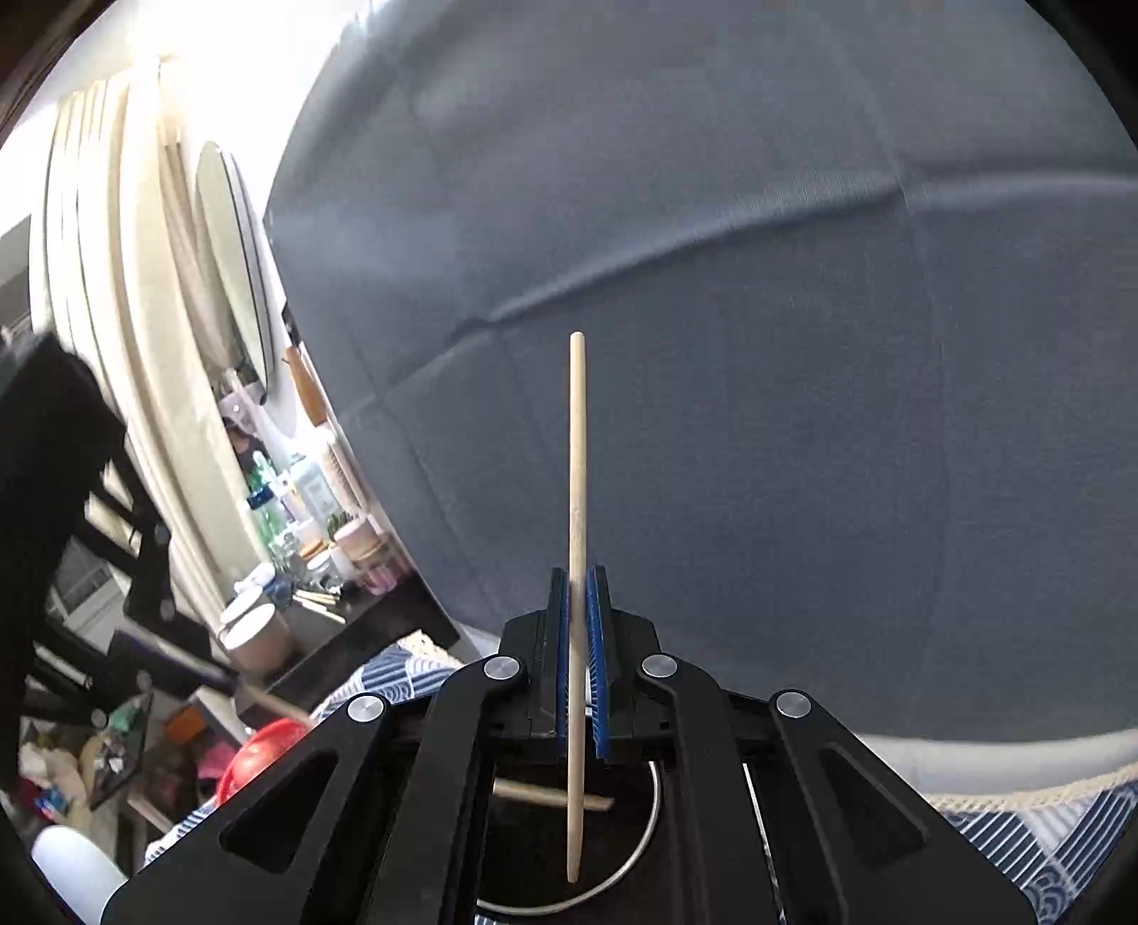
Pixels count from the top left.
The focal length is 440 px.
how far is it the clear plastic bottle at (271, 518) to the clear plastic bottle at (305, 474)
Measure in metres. 0.330 metres.
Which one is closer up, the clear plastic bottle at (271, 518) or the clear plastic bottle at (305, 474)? The clear plastic bottle at (305, 474).
